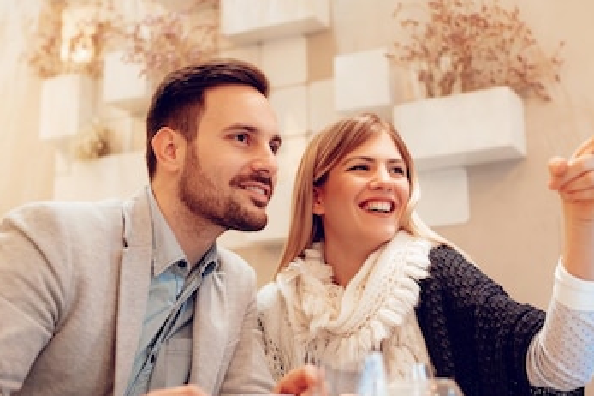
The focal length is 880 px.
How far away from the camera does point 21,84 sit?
407 cm

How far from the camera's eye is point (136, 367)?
1.64 meters

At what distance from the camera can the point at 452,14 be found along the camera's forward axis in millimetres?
2962

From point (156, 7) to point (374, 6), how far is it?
999mm

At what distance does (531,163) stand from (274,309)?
1.10m

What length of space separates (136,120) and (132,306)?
2201mm

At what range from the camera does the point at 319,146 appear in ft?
7.47

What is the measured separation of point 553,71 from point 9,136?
2477 millimetres

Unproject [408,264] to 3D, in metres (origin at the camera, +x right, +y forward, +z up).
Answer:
(0.26, 2.05, -0.16)

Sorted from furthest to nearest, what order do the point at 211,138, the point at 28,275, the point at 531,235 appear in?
the point at 531,235, the point at 211,138, the point at 28,275

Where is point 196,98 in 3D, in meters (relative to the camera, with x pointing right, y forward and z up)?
(-0.22, 1.88, 0.21)

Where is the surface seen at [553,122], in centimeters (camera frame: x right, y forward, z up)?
(82, 279, 24)

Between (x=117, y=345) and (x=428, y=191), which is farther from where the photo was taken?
(x=428, y=191)

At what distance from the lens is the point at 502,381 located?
6.21 feet

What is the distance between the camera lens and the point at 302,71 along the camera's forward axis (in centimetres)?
329

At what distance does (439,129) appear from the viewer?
280cm

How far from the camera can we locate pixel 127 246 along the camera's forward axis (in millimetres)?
1614

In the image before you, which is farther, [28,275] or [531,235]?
[531,235]

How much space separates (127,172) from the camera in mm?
3443

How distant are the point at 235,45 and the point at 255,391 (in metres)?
2.03

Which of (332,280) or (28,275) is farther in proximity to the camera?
(332,280)

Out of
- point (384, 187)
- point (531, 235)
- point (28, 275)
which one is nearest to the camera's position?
point (28, 275)

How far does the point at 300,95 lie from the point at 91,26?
1.10m
